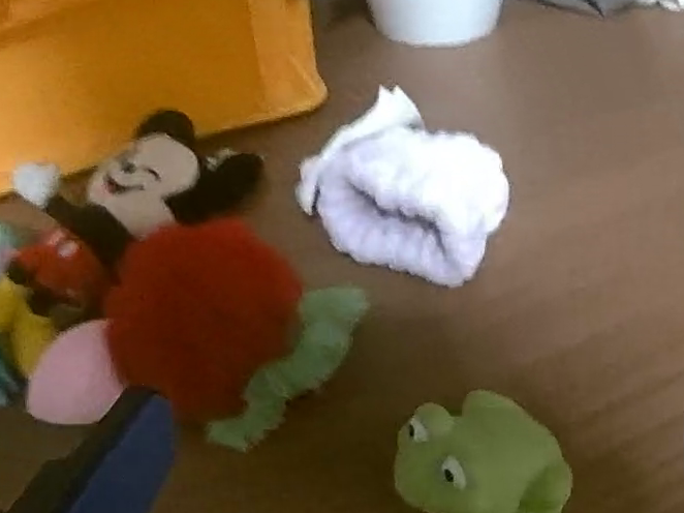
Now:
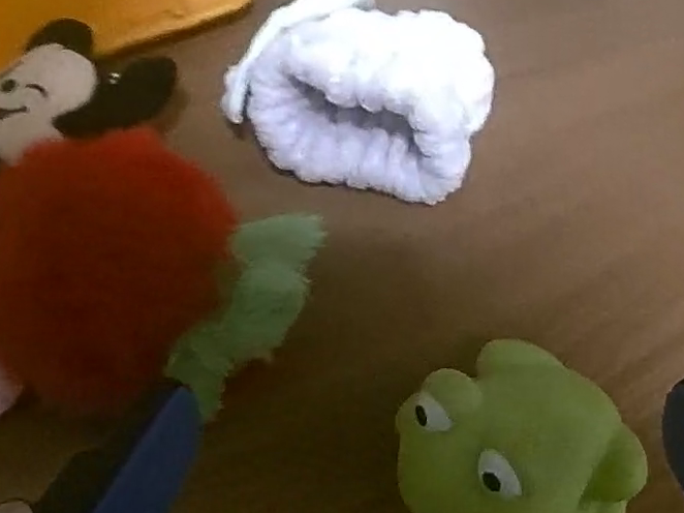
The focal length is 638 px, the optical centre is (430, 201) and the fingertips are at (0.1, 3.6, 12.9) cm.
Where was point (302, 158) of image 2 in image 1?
[356, 245]
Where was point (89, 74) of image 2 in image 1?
[193, 164]
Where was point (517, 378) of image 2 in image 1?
[481, 416]
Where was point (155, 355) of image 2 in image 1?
[239, 381]
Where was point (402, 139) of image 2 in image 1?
[432, 236]
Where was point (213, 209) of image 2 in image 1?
[286, 282]
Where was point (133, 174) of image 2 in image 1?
[228, 255]
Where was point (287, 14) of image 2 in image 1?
[349, 132]
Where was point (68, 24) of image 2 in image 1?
[173, 115]
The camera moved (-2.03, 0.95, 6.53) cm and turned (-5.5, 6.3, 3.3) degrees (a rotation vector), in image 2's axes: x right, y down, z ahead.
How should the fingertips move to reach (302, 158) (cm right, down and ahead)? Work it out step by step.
In image 1: (356, 245)
Lens distortion: small
With the camera's turn undone = (356, 245) rotated by (5.5, -6.3, -3.3) degrees = (285, 190)
Disparity in y = 190 - 158 = 32 px
Pixels from centre = 190 - 201 = -11 px
Depth = (focal length * move down - pixels from centre * move ahead) / disparity = (638 * 0.95 - (-11) * 6.53) / 32 = (606.1 - (-71.83)) / 32 = 677.93 / 32 = 21.2 cm
Right of the camera = (x - centre x) * depth / focal length = (302 - 430) * 21.2 / 638 = -4.3 cm
Down from the camera = (y - centre y) * depth / focal length = (158 - 201) * 21.2 / 638 = -1.4 cm
From the fingertips = (right, down, depth) - fingertips = (-4.3, -1.4, 21.2) - (0.1, 3.6, 12.9) = (-4.4, -5.0, 8.3) cm
Would closing now pinch that exact spot? no
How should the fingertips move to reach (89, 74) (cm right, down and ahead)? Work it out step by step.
In image 1: (193, 164)
Lens distortion: too large to triangulate
Depth ≈ 21.3 cm
Right of the camera ≈ -12.9 cm
Down from the camera ≈ -4.8 cm
From the fingertips = (right, down, depth) - fingertips = (-12.9, -4.8, 21.3) - (0.1, 3.6, 12.9) = (-13.0, -8.4, 8.4) cm
Would closing now pinch that exact spot? no
